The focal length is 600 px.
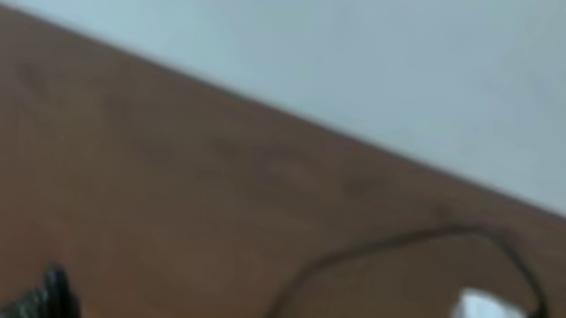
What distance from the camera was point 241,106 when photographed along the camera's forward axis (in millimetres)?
653

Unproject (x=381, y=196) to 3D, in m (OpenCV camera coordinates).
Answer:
(0.098, 0.037, 0.586)

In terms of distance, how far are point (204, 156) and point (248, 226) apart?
9.5cm

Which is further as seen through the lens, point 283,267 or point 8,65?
point 8,65

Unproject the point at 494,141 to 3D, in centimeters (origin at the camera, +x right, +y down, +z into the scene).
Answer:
(23.1, -1.8, 63.4)

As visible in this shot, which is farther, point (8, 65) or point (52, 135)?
point (8, 65)

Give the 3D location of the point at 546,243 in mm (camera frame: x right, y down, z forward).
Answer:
(267, 86, 588)

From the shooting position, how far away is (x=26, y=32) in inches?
26.11

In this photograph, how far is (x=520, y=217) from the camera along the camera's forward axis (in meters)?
0.614

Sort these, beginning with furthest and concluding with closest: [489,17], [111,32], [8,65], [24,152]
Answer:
[111,32], [8,65], [489,17], [24,152]

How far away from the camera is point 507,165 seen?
646 mm

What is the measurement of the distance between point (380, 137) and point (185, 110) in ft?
0.696

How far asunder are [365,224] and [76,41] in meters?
0.372

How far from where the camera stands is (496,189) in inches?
25.46

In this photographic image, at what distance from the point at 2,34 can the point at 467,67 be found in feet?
1.574

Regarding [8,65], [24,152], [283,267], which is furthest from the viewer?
[8,65]

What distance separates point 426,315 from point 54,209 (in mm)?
291

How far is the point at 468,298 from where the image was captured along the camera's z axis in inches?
18.06

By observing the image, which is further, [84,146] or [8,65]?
[8,65]

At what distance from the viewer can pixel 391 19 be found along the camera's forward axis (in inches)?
23.39

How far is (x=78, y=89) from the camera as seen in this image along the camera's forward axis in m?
0.604

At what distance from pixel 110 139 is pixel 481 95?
367 millimetres

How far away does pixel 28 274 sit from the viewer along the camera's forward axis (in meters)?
0.423
